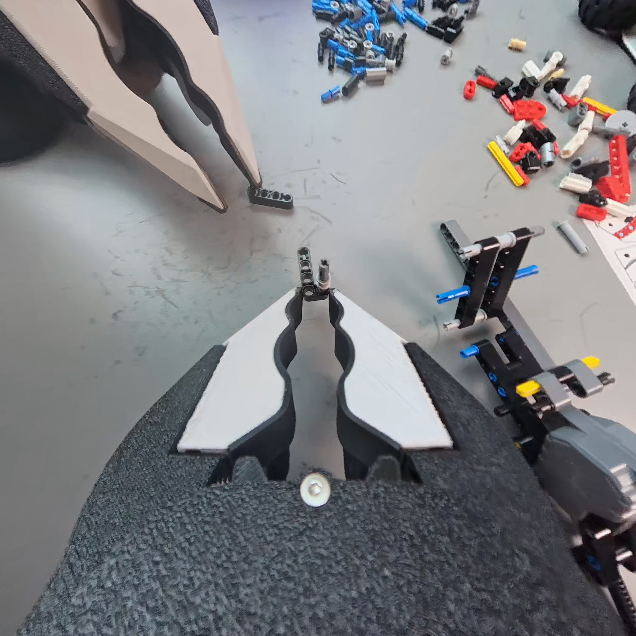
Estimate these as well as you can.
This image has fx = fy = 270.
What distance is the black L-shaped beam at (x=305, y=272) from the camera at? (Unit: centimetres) Roughly 15.2 centimetres
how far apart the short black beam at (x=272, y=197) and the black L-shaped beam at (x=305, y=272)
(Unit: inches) Roughly 2.6 inches
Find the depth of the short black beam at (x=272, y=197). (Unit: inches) Roughly 7.0 inches
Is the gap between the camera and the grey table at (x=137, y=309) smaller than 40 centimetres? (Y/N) Y
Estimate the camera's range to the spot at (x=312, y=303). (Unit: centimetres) Roughly 16.9 centimetres
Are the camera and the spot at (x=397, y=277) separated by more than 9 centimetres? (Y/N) Y
